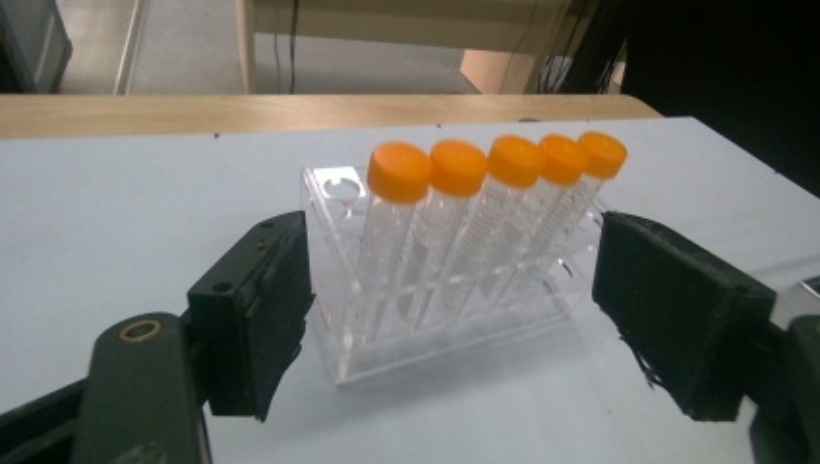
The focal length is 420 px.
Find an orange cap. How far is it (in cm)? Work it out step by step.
Location: (399, 161)
Edges: (370, 166), (427, 177)
Apparent span = sqrt((427 - 370)**2 + (177 - 166)**2) = 58 px
Physical span ~ 1.9 cm
Depth = focal length * physical span / apparent span = 420 * 1.9 / 58 = 13.8 cm
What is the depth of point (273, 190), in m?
0.296
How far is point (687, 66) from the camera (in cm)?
117.0
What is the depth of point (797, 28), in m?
0.920
